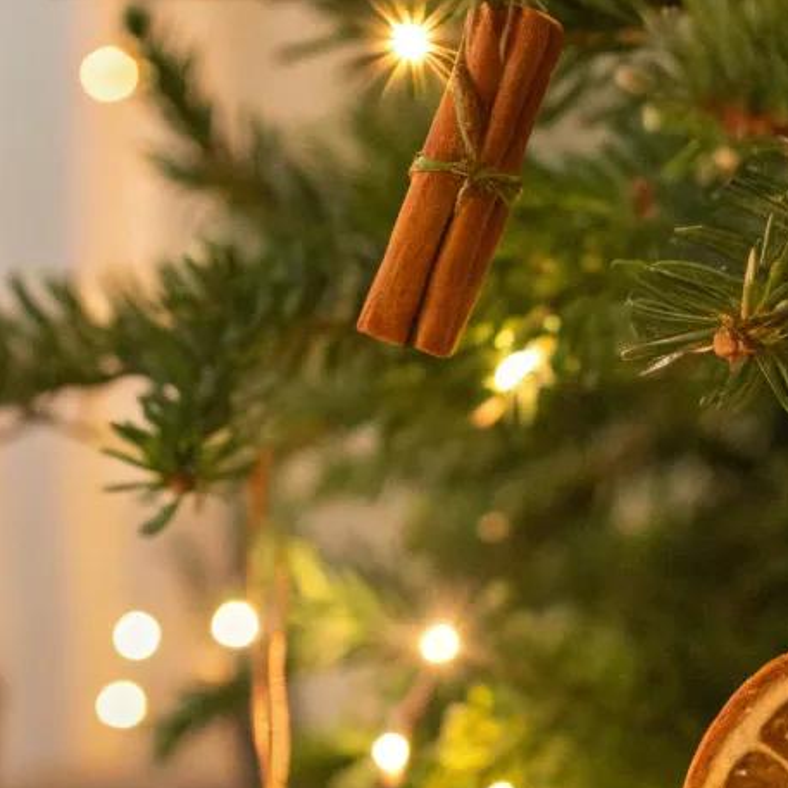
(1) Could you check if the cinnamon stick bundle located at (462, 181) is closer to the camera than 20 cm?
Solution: No.
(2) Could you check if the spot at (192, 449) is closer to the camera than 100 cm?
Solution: Yes.
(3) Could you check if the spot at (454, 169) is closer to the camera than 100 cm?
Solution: Yes.
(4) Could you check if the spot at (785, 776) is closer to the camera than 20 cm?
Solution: No.
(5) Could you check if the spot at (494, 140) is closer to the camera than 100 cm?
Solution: Yes.
